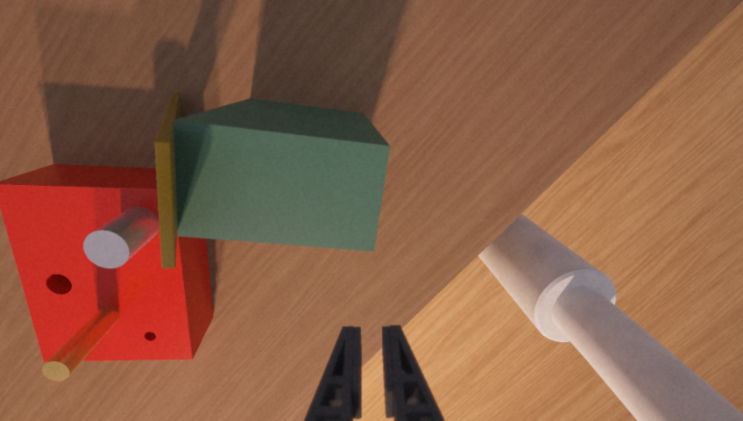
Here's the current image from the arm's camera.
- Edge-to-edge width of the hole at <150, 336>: 0.9 cm
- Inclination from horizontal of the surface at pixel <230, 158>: 0°
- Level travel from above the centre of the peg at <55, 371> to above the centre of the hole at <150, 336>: 3.5 cm
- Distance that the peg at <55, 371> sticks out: 6.1 cm
